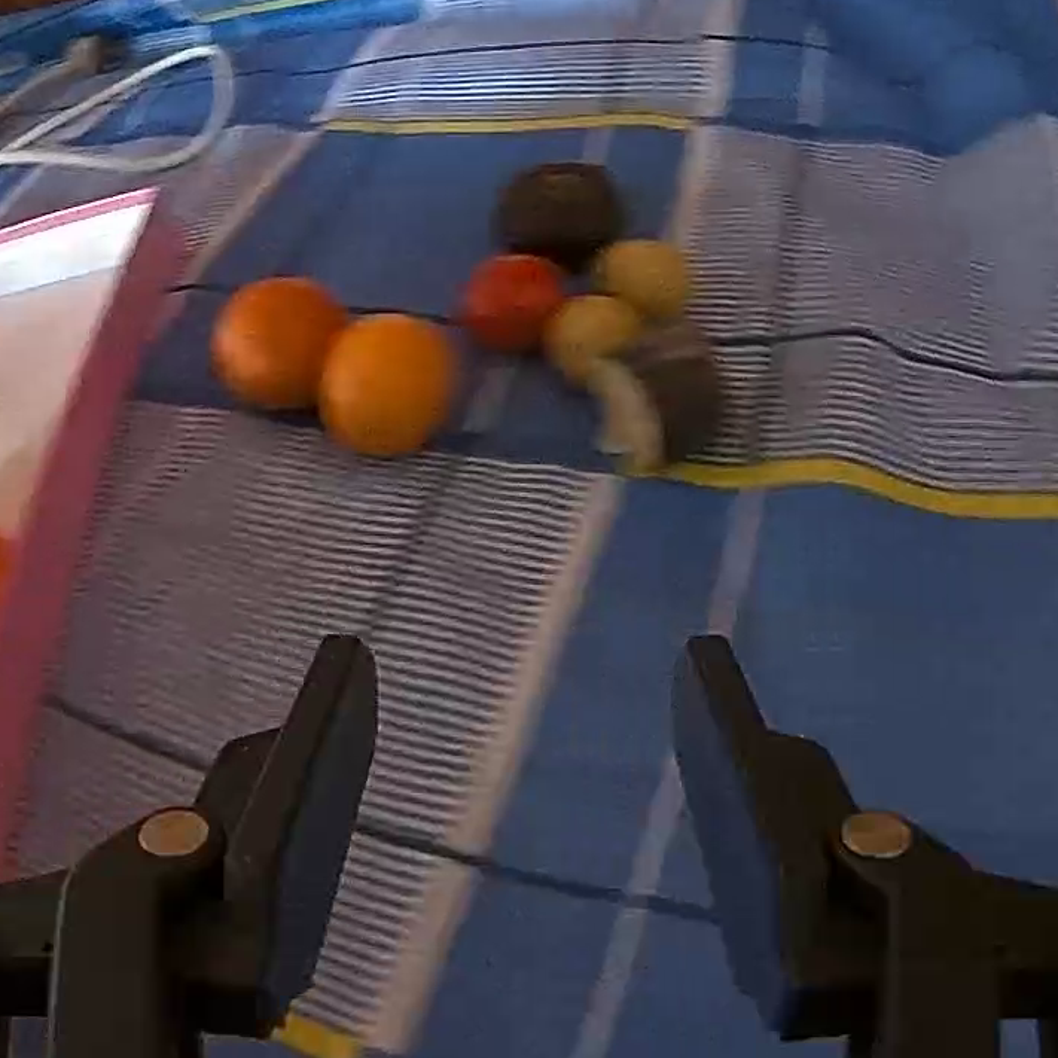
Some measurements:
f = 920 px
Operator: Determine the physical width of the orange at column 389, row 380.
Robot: 3.6 cm.
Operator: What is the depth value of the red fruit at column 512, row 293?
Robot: 26.1 cm.
